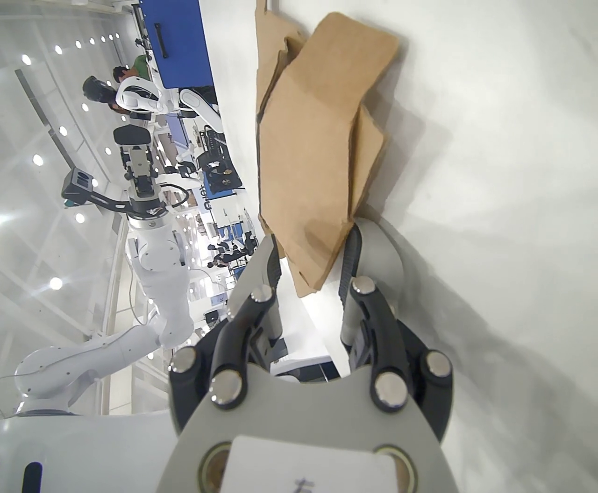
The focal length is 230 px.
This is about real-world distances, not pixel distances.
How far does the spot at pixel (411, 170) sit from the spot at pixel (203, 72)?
~136.8 cm

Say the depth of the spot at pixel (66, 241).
~391.7 cm

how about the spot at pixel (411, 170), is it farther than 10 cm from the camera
No

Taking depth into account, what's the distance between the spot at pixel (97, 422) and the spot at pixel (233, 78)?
~62.6 cm

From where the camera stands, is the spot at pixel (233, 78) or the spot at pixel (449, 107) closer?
The spot at pixel (449, 107)

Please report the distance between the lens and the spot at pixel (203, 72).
~106.8 cm

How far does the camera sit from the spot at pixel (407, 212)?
~8.9 cm

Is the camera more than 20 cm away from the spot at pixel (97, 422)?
Yes

